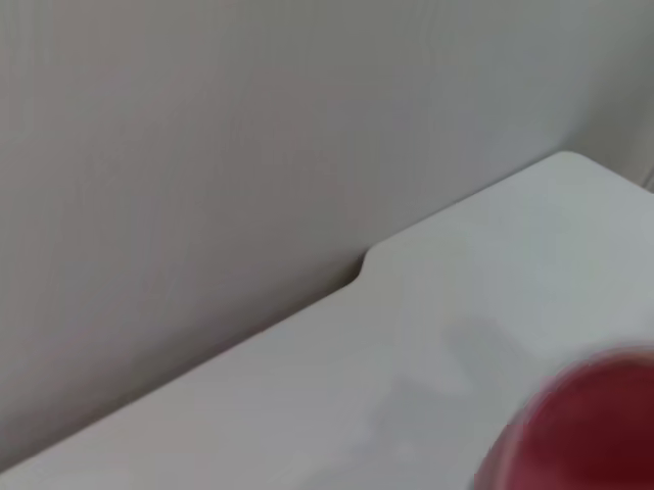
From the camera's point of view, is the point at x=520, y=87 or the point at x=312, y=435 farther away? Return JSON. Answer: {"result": "point at x=520, y=87"}
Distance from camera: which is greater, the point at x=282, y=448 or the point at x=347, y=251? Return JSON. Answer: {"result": "point at x=347, y=251"}
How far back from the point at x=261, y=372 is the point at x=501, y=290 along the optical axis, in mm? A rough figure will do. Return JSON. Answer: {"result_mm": 111}
